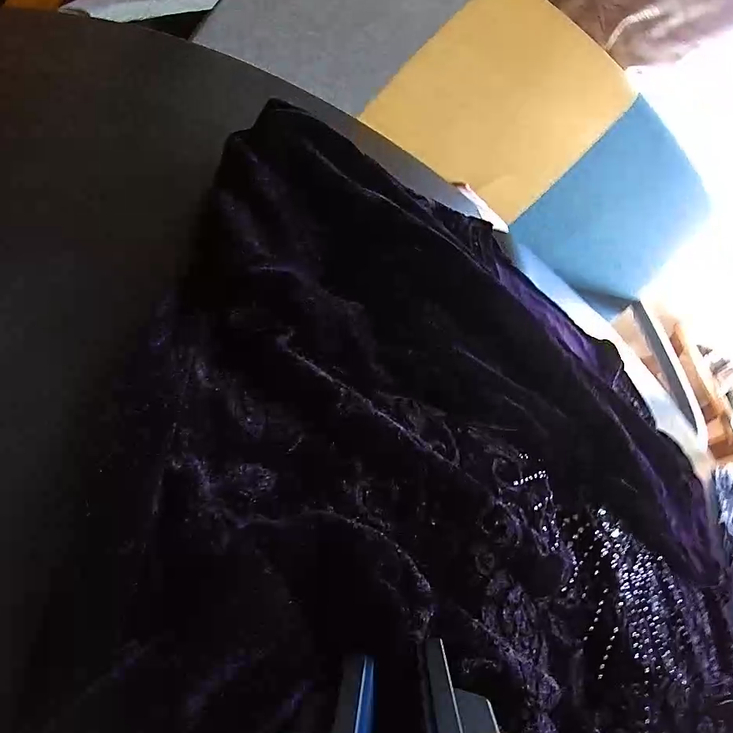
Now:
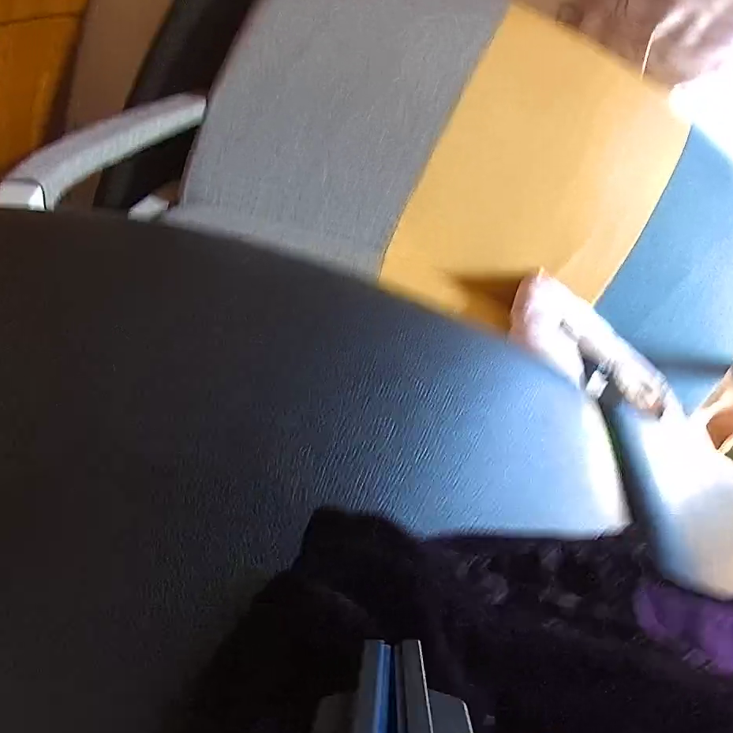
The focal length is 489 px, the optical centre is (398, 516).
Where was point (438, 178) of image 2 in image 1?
[405, 94]
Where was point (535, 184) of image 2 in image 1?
[486, 114]
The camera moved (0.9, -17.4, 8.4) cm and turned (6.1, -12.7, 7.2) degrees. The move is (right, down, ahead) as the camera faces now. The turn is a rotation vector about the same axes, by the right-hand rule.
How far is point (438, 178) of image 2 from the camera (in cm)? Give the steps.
Match in image 1: (405, 94)
Lens distortion: too large to triangulate
Depth by eye ≈ 61.4 cm
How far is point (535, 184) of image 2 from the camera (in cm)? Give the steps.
Match in image 1: (486, 114)
Lens distortion: too large to triangulate
Depth by eye ≈ 61.4 cm
